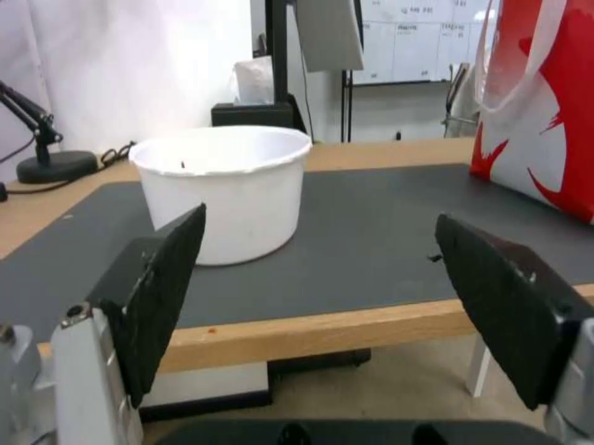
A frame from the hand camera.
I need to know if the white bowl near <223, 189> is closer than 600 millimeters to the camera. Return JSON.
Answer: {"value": true}
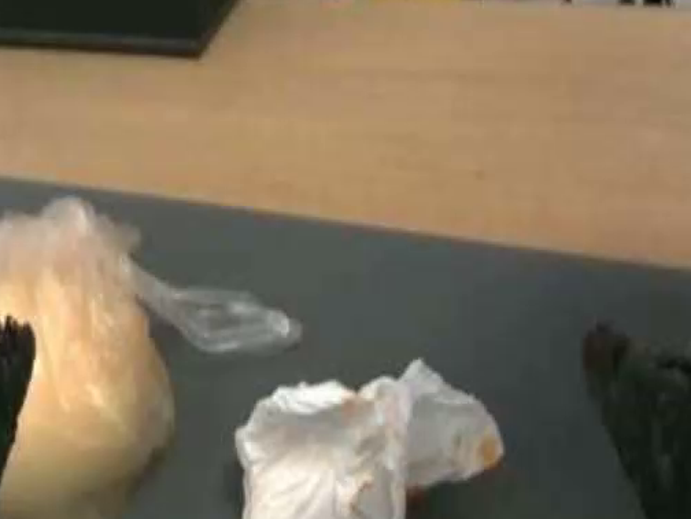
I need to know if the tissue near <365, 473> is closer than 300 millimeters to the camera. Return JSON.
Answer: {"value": true}
